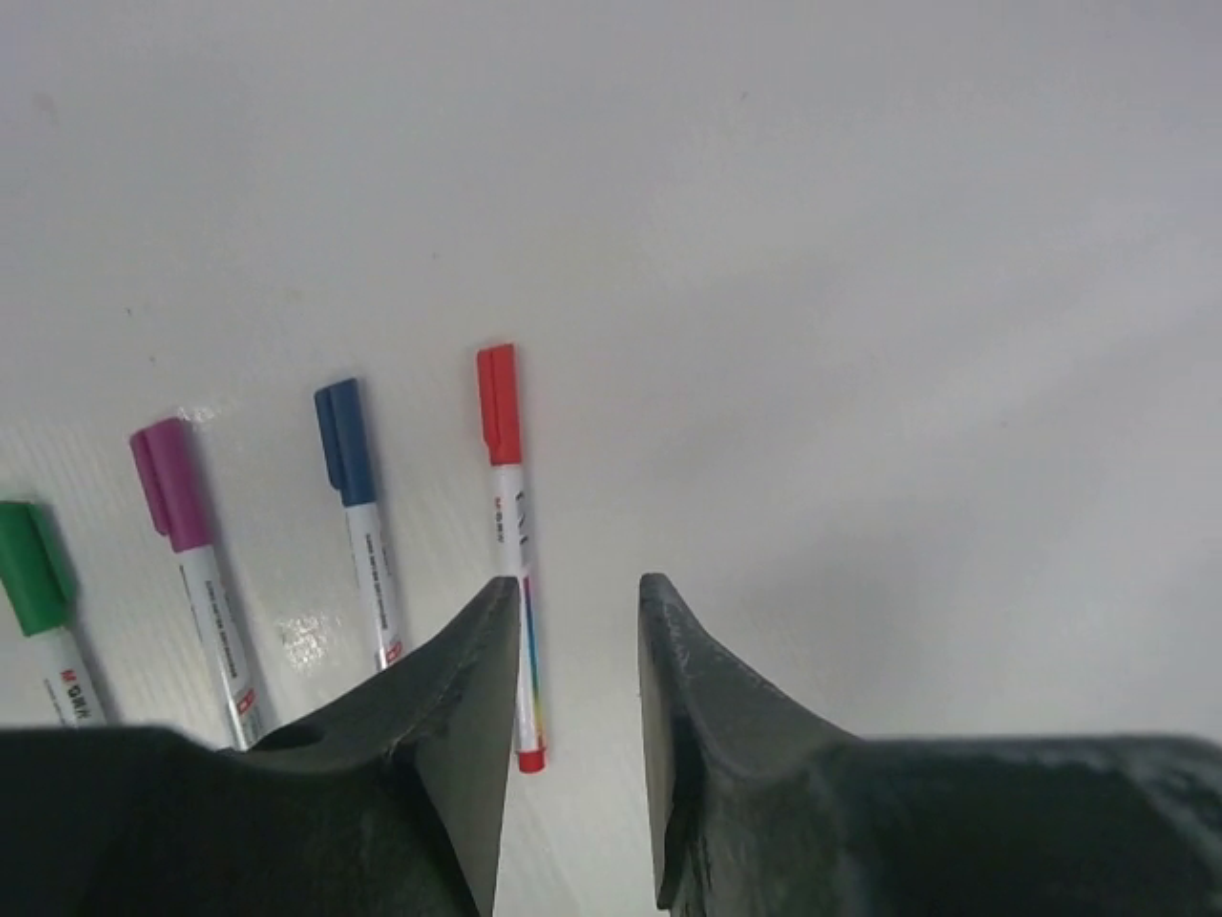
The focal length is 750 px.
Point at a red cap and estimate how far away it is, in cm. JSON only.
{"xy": [499, 371], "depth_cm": 24.5}
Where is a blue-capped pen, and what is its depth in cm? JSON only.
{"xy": [337, 402], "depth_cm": 23.4}
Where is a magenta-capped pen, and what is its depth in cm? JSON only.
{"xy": [172, 486], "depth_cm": 22.2}
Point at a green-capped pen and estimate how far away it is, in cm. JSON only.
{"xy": [35, 577], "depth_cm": 21.5}
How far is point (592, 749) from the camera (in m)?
0.251
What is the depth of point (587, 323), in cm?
26.2
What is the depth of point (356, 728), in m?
0.075
